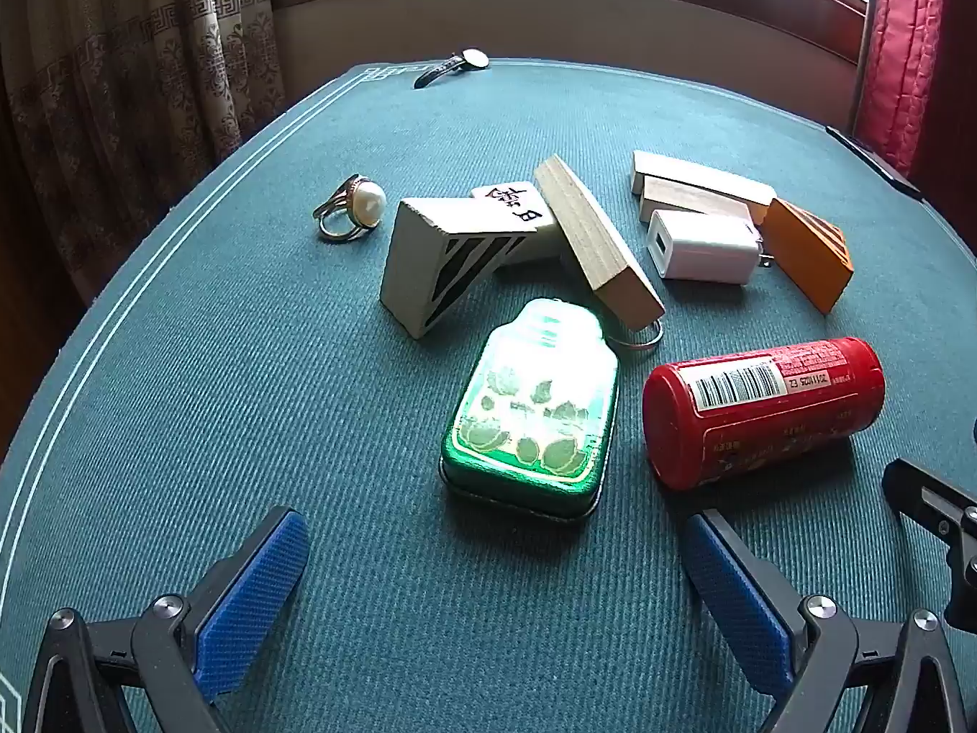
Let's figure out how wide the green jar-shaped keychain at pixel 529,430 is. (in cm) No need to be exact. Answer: 4
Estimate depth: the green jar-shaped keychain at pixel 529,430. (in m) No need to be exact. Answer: 0.11
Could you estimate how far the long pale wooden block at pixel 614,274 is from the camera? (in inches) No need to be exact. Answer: 5
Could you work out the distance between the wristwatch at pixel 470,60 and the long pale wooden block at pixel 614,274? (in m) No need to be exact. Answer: 0.43
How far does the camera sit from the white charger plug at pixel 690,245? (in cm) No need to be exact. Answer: 16
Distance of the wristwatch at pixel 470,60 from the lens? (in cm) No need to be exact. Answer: 40
